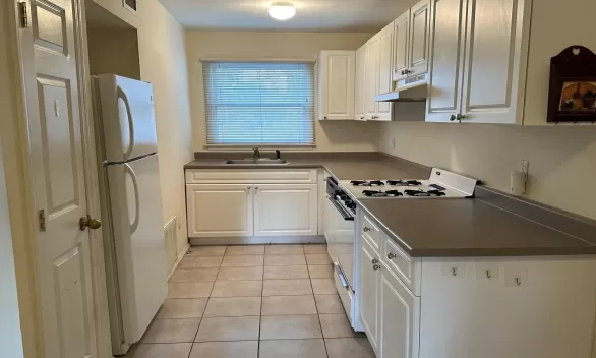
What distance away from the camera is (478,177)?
252 cm

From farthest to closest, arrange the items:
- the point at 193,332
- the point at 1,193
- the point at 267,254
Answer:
the point at 267,254
the point at 193,332
the point at 1,193

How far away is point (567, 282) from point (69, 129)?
2.23 metres

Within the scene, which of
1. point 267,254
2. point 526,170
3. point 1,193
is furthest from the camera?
point 267,254

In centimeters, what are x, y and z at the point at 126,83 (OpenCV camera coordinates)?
(-97, -54, 238)

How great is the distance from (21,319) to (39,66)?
39.2 inches

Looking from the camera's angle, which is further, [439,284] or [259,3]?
[259,3]

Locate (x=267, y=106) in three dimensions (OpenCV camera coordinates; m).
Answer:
(-0.35, -0.86, 4.88)

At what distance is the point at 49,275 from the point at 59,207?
294 mm

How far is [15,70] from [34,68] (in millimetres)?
123

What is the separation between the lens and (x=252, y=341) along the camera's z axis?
2.64 metres

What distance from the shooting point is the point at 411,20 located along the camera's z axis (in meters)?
2.67

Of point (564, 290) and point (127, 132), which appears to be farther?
point (127, 132)

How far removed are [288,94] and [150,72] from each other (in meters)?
1.93

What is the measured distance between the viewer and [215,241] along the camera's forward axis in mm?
4630

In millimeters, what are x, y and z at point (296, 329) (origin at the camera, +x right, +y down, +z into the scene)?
(-9, 1010, 2788)

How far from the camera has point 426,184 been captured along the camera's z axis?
3063 millimetres

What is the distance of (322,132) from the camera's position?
4955 millimetres

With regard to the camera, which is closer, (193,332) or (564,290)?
(564,290)

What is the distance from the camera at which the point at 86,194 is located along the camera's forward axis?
2125mm

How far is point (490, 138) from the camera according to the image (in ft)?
7.77

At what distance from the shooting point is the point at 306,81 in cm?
486

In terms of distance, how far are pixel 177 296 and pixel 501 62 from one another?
2826mm
